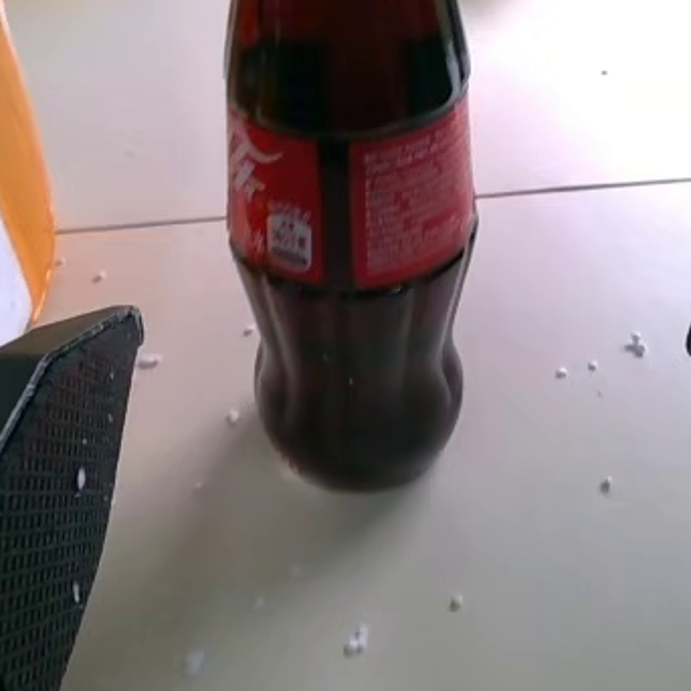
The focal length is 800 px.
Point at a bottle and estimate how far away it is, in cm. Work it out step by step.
Pixel: (352, 199)
Edge pixels: (230, 148), (468, 145)
Size in the image = sqrt((468 - 230)**2 + (148 - 145)**2) = 238 px
Real size ~ 4.9 cm
Depth = focal length * real size / size in the image = 800 * 4.9 / 238 = 16.5 cm
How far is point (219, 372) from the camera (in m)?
0.241
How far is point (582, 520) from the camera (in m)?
0.198
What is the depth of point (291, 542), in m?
0.201
